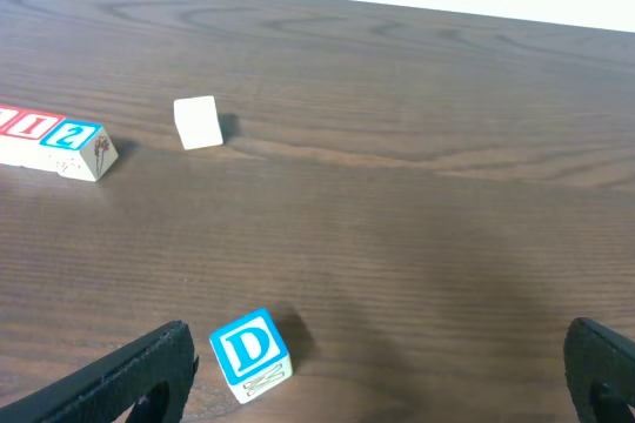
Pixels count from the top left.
- Relative to the gripper, is the block at column 249, row 347 on the left?
- Yes
- If the gripper moves 30 mm in the direction it points, is it still short of the block at column 249, row 347, or not?
- Yes
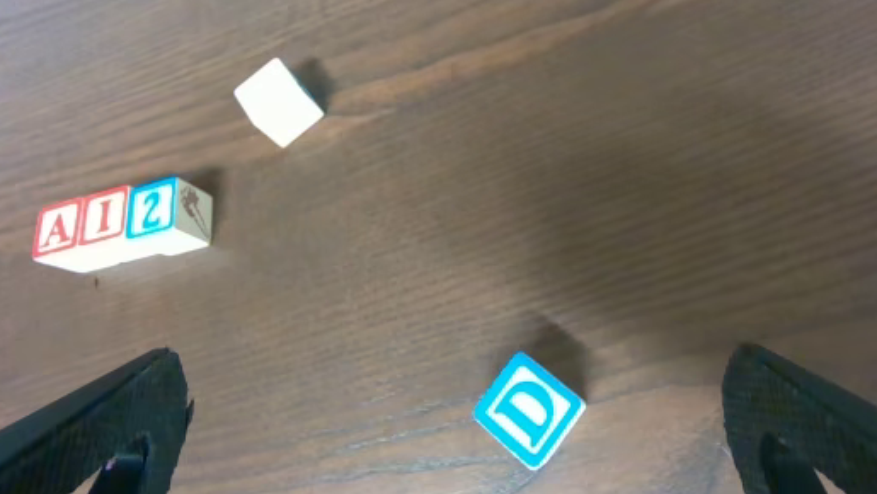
- Relative to the gripper, is the block at column 528, row 411 on the left?
- No
- If the gripper moves 40 mm in the direction it points, is it still short of the block at column 528, row 411, or not?
- Yes
